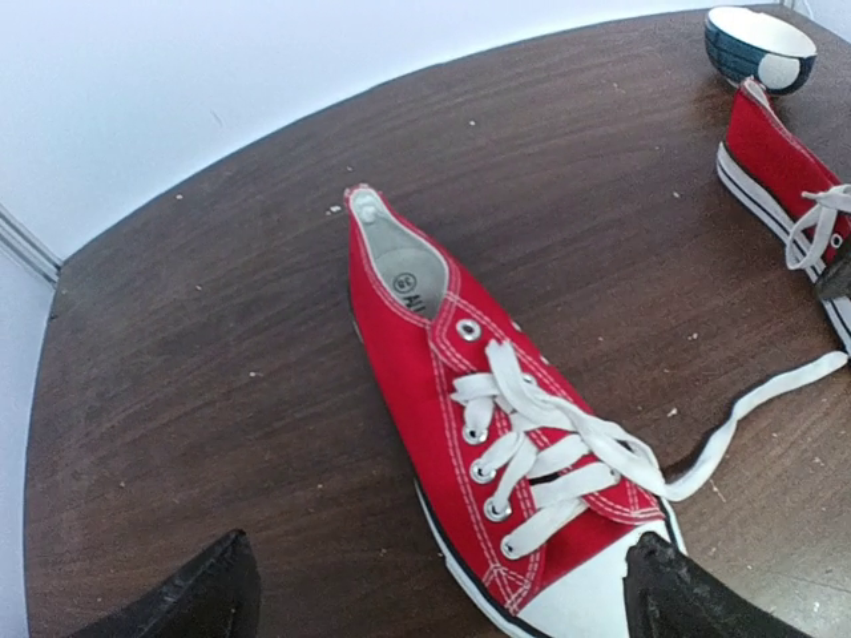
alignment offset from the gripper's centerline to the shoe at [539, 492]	4cm right; 3cm down
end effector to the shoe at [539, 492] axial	6cm
